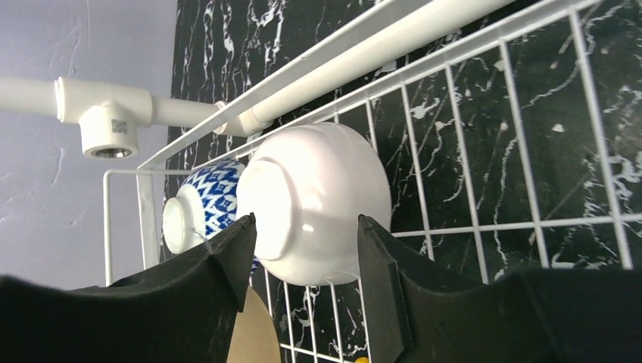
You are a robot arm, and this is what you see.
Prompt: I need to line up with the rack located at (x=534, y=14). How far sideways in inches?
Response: right by 4.0

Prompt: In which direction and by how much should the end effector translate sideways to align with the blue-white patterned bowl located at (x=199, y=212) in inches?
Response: left by 3.6

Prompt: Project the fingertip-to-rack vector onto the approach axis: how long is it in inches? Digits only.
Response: 2.5

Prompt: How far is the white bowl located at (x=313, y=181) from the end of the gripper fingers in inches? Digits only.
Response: 1.3

